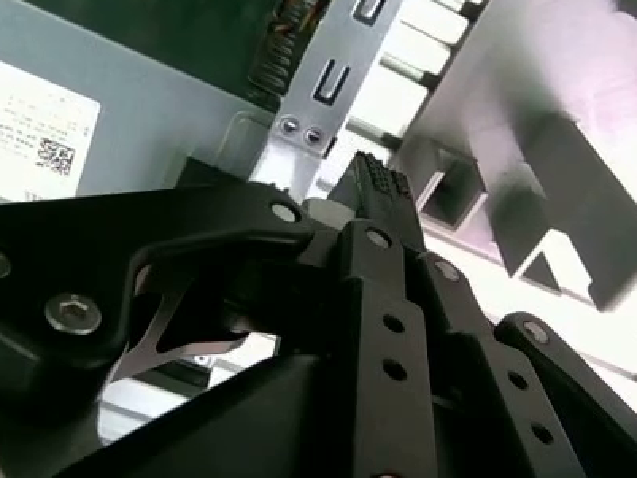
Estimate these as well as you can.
Depth reading at point (434,164)?
a) 22.0 cm b) 10.7 cm c) 31.6 cm d) 15.3 cm
c
Find the distance between point (253,73) and point (65,134).
a) 2.0 cm b) 3.4 cm c) 5.7 cm
c
How far off is point (269,397) from point (434,164)?
a) 25.1 cm b) 121.3 cm c) 55.2 cm d) 266.6 cm
a
Quick one: depth of point (269,397)?
a) 0.8 cm b) 1.8 cm c) 8.0 cm d) 3.8 cm
c
How far does the camera sit from point (513,373)?
a) 23.6 cm b) 9.7 cm c) 37.0 cm d) 15.1 cm
b
From the camera's point of view, which is nearer: point (299,394) or point (253,73)?
a) point (253,73) b) point (299,394)
b
Say the depth of point (307,350).
a) 11.0 cm b) 21.8 cm
a
Give the depth of point (65,134) relative to the camera.
a) 4.9 cm b) 34.7 cm c) 9.4 cm d) 18.0 cm
d
